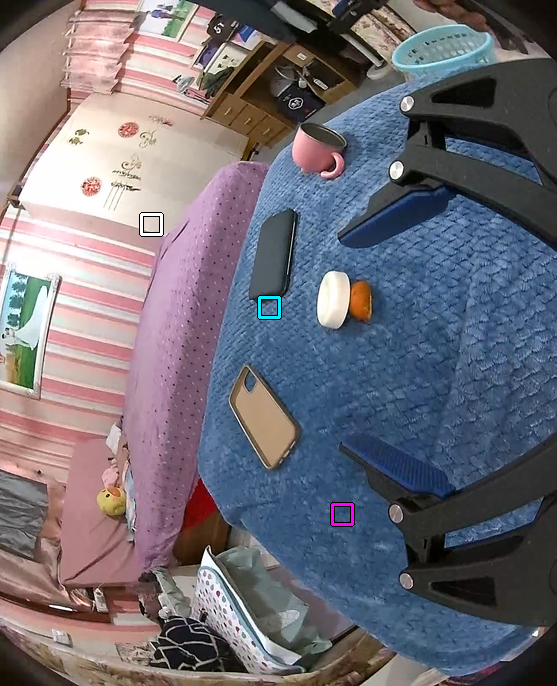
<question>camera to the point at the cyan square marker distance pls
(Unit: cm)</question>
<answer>39.4 cm</answer>
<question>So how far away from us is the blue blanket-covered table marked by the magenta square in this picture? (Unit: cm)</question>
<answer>21.3 cm</answer>
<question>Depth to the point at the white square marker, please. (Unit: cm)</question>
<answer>202.8 cm</answer>
